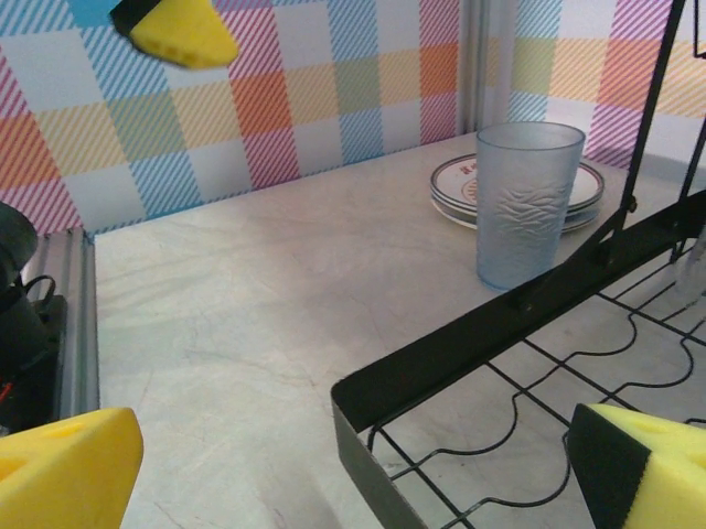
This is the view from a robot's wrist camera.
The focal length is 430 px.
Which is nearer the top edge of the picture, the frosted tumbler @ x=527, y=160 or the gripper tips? the frosted tumbler @ x=527, y=160
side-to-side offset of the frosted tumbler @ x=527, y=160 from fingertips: right: 13.2 centimeters
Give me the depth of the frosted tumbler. roughly 32.2 centimeters
